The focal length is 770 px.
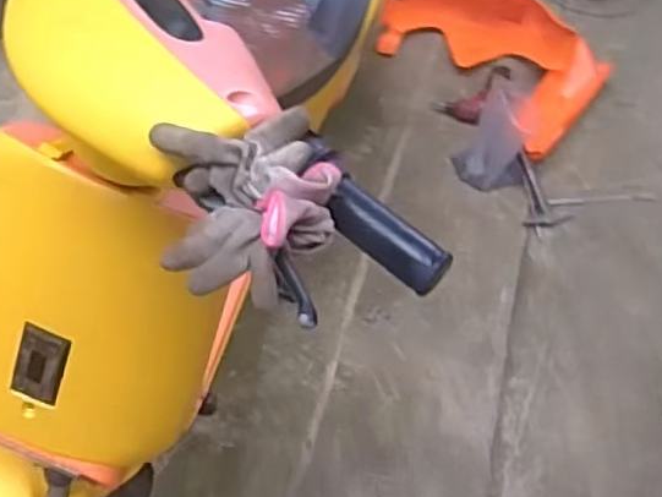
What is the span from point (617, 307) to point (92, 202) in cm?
115.9

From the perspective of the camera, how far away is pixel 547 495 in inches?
53.92

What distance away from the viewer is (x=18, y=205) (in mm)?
696

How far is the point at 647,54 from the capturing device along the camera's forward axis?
1.864 meters

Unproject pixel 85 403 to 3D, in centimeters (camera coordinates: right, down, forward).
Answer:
(-25.2, 15.8, 79.3)

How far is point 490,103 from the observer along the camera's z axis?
1.597 metres

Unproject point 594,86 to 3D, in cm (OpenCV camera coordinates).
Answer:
(60.3, -37.2, 173.8)

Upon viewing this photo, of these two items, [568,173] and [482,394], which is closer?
[482,394]

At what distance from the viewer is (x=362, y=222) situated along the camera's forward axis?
530mm

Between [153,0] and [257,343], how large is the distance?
101.0cm

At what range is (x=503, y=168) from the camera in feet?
5.408

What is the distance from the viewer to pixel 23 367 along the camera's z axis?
0.776m

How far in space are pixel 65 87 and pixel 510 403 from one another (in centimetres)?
109.2

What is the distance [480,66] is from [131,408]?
4.285ft

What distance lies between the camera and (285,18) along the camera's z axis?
85.1 cm

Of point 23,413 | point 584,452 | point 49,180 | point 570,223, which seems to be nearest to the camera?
point 49,180

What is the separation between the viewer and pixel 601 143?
172.5 centimetres

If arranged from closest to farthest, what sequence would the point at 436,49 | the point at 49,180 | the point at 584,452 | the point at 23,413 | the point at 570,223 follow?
1. the point at 49,180
2. the point at 23,413
3. the point at 584,452
4. the point at 570,223
5. the point at 436,49

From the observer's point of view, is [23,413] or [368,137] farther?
[368,137]

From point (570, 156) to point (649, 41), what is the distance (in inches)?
15.09

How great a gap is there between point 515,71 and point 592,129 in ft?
0.748

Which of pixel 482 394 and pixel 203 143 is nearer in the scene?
pixel 203 143

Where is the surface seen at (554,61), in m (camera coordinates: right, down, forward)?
(0.513, -0.427, 1.733)
